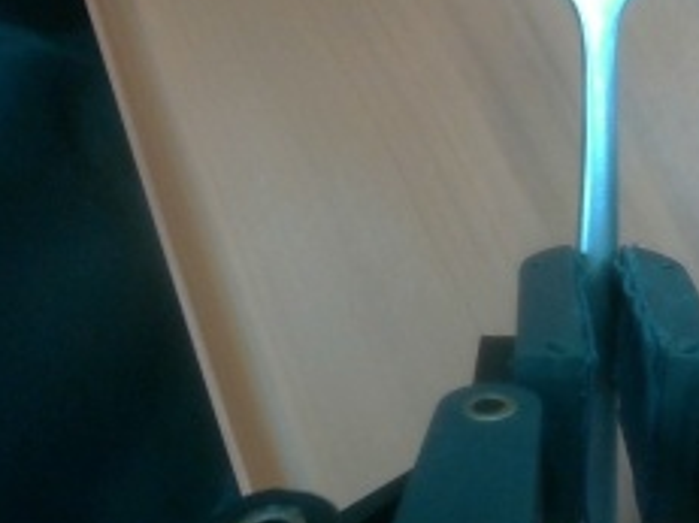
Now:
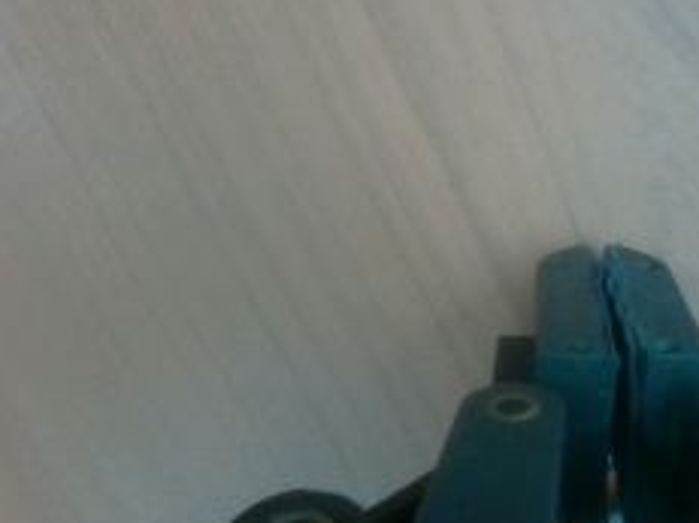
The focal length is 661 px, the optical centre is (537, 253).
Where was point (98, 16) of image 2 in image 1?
[506, 250]
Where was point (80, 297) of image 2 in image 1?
hidden
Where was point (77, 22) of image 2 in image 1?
[494, 255]
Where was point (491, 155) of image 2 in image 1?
out of view
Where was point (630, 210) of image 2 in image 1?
out of view
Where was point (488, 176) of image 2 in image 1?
out of view
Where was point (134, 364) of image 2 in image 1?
hidden
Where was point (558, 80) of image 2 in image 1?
out of view
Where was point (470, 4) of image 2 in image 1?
out of view
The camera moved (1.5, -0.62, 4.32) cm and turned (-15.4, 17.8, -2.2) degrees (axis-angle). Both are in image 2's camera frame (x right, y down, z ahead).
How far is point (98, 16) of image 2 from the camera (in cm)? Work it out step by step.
Match in image 1: (506, 250)
Lens distortion: small
Without the rotation = (506, 250) rotated by (15.4, -17.8, 2.2) degrees = (287, 54)
Parallax in x = 287 - 98 = 189 px
Pixels from centre = 287 - 537 = -250 px
Depth = (focal length * move right - pixels from centre * move ahead) / parallax = (661 * 1.5 - (-250) * 4.32) / 189 = (991.5 - (-1080)) / 189 = 2071.5 / 189 = 11.0 cm
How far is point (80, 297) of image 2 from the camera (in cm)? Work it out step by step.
Match in image 1: hidden, so can't triangulate
Depth by eye ~ 10.9 cm
